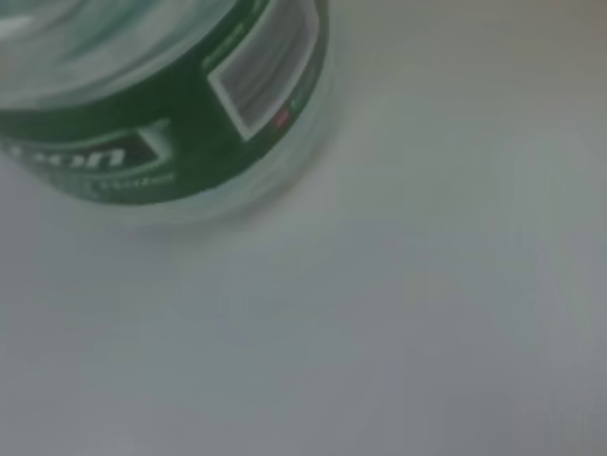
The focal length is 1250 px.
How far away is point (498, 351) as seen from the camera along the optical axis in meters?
0.208

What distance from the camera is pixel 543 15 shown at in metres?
0.217

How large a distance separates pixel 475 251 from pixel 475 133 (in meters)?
0.021

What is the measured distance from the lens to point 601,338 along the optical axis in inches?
8.13

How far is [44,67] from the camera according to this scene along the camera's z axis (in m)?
0.130

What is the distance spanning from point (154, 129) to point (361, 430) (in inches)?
2.97

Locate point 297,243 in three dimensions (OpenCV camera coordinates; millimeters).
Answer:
(-1, 3, 214)

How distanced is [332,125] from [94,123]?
0.253 ft

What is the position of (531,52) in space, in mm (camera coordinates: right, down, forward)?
(39, -30, 217)

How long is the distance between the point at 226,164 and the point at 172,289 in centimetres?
4.1

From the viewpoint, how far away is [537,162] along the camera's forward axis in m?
0.213

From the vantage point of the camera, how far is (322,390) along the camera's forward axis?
20.9 centimetres

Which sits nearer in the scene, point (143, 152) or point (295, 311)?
point (143, 152)

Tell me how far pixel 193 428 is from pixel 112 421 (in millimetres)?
14

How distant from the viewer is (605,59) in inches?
8.46

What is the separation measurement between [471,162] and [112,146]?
78mm

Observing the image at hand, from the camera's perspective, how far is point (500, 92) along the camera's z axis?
0.708 ft

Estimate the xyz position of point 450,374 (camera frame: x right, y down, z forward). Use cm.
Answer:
(2.4, 2.4, 20.8)

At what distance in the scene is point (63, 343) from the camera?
21.5cm

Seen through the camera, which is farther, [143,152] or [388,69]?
[388,69]

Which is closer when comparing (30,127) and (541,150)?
(30,127)
